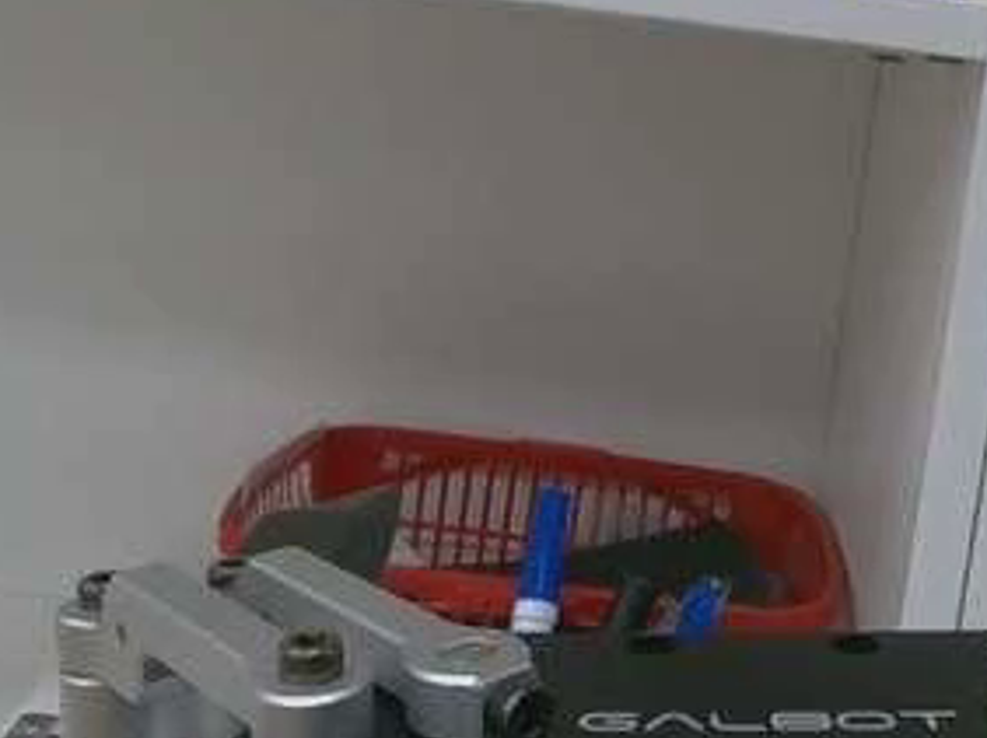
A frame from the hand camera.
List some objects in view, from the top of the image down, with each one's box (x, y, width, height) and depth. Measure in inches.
1. red plastic basket: [217, 427, 633, 206], 27.2 in
2. blue marker: [511, 483, 63, 154], 19.3 in

